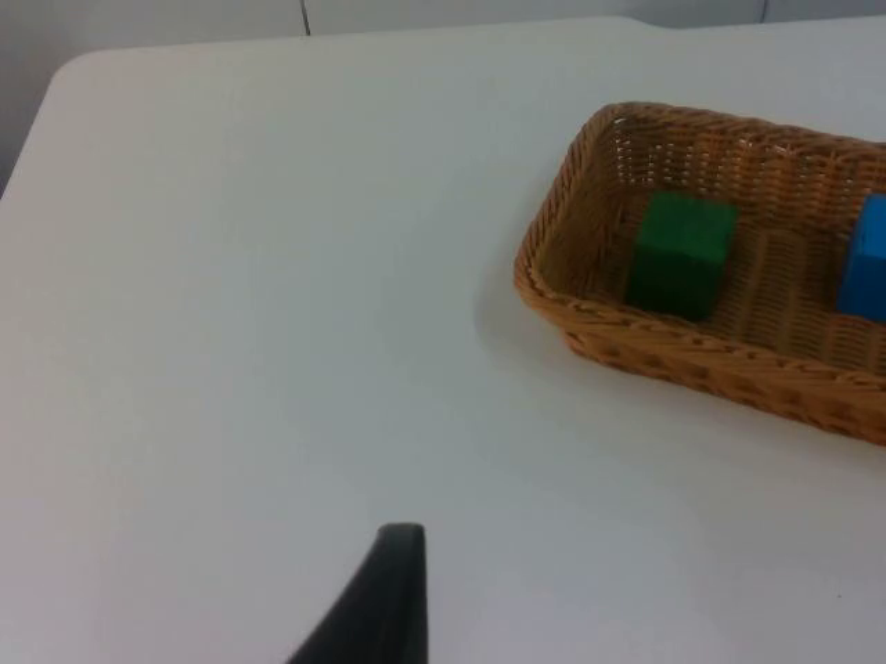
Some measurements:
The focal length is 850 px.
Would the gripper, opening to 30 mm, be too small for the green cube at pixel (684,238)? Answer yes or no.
yes

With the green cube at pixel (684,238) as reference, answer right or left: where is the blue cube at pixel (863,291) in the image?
right

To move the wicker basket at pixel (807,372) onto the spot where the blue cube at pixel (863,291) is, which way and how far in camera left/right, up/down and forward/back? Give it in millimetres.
right by 60 mm, up by 43 mm and forward by 71 mm

